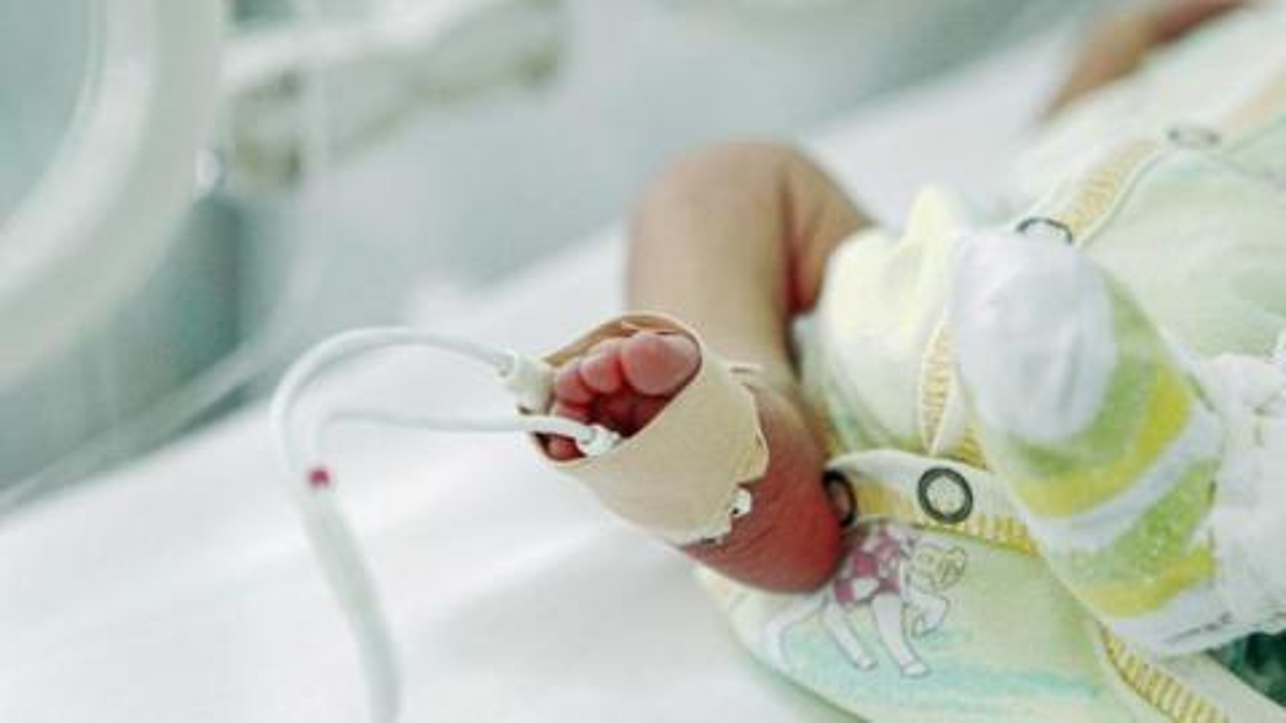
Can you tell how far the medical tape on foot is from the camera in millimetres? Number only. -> 443
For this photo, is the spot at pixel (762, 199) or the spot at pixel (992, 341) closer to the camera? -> spot at pixel (992, 341)
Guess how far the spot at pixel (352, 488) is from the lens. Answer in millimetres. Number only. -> 592
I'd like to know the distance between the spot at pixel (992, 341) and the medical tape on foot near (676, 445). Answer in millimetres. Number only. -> 58
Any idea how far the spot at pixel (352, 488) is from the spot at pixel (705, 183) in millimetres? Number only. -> 101
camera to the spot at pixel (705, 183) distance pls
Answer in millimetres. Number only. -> 579
